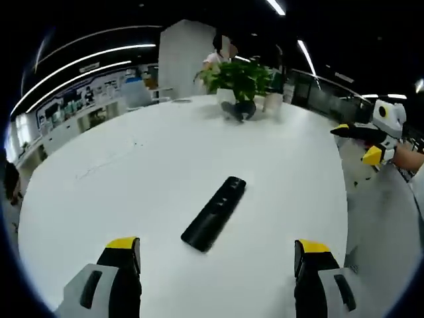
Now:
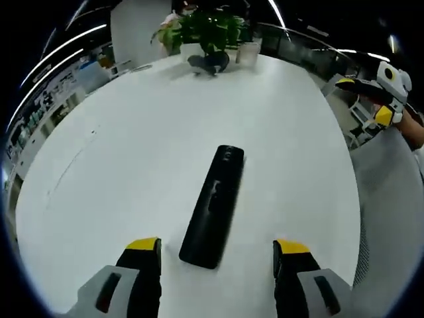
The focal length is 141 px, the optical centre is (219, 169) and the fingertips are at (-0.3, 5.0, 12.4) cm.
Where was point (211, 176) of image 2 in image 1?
[217, 195]
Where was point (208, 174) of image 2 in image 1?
[215, 194]
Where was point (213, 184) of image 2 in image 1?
[219, 200]
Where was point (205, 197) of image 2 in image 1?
[211, 206]
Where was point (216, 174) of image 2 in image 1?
[223, 194]
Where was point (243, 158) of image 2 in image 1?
[244, 187]
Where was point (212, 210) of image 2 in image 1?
[217, 213]
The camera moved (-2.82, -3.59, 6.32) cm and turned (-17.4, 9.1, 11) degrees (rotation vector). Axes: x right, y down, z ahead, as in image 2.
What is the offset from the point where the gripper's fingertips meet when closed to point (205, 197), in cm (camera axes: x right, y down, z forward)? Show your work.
In image 1: (211, 206)
Lens distortion: small
With the camera's turn undone = (211, 206) rotated by (17.4, -9.1, -11) degrees = (192, 166)
Disparity in y = 166 - 197 = -31 px
Pixels from centre = 166 - 169 = -3 px
Depth = (focal length * move down - pixels from centre * move ahead) / disparity = (141 * (-3.59) - (-3) * 6.32) / (-31) = (-506.19 - (-18.96)) / (-31) = -487.23 / (-31) = 15.7 cm
Right of the camera = (x - centre x) * depth / focal length = (205 - 219) * 15.7 / 141 = -1.6 cm
Down from the camera = (y - centre y) * depth / focal length = (197 - 169) * 15.7 / 141 = 3.1 cm
Offset = (right, down, depth) - fingertips = (-1.6, 3.1, 15.7) - (-0.3, 5.0, 12.4) = (-1.3, -1.9, 3.3) cm
Would the fingertips close on that exact spot? no
